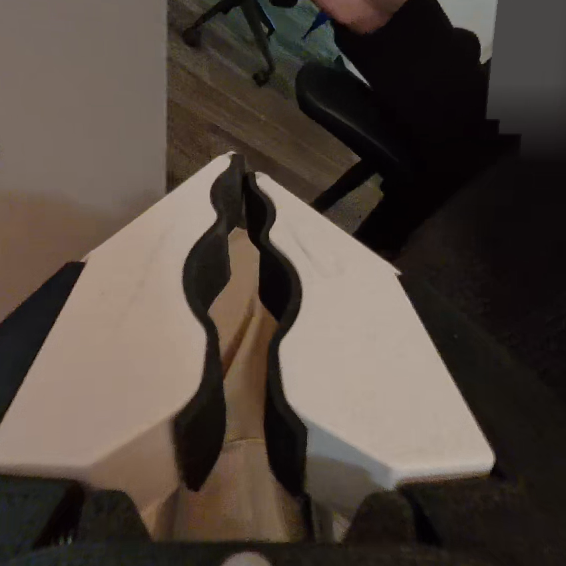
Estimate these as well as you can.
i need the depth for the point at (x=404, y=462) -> 69 millimeters
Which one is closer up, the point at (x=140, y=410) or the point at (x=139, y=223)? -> the point at (x=140, y=410)
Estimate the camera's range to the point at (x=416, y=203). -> 443 millimeters
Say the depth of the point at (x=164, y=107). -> 308 millimeters
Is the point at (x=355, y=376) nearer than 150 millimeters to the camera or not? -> yes
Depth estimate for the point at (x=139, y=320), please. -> 85 millimeters
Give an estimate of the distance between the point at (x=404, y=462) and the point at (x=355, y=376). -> 14 millimeters
